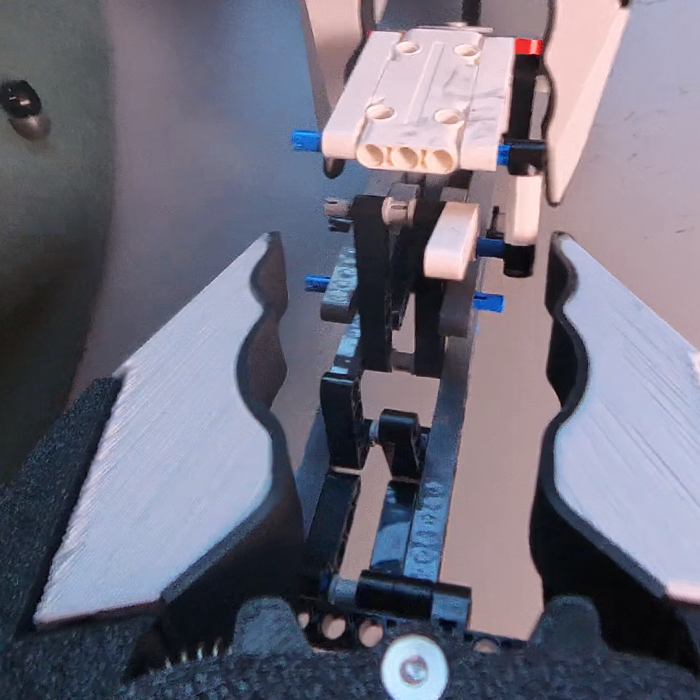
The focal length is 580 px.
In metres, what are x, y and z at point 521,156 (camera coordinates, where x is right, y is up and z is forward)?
(0.039, 0.043, 0.121)

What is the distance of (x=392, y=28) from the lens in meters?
0.26

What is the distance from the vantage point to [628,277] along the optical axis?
0.21 m

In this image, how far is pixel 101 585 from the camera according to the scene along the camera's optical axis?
0.226ft

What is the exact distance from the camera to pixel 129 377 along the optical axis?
0.10 meters

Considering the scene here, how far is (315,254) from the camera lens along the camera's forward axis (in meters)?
0.25

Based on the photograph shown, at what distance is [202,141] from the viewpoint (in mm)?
271

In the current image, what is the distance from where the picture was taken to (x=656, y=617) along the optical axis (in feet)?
0.20

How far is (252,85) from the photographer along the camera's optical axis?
271 mm

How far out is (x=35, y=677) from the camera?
0.204 ft
